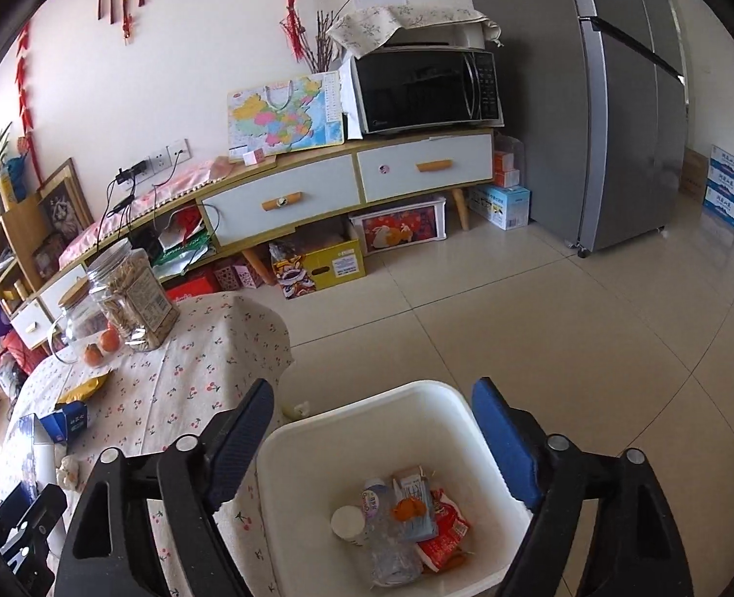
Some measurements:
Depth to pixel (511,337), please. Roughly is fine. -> 66 centimeters
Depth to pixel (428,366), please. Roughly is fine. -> 65 centimeters
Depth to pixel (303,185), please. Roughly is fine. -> 84 centimeters
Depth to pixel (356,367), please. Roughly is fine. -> 69 centimeters
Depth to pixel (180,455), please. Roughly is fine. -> 6 centimeters
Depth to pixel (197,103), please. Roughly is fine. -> 80 centimeters
